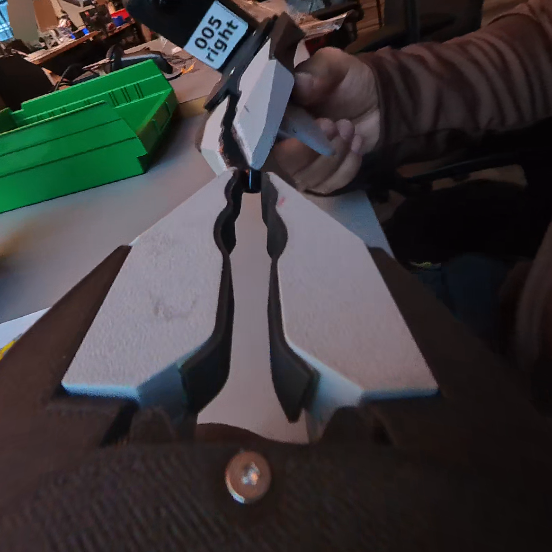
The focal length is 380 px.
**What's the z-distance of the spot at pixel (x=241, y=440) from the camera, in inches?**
The camera is 7.5 in from the spot at pixel (x=241, y=440).

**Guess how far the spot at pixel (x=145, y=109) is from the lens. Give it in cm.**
57.8 cm or so.

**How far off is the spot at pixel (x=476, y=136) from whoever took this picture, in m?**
The camera is 0.343 m from the spot at pixel (x=476, y=136).

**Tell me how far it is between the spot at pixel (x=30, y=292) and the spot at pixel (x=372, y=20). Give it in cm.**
My estimate is 348.6 cm.

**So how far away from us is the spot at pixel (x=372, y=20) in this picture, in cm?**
It's about 288.3 cm away.

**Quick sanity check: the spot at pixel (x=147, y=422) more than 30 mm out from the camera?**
Yes

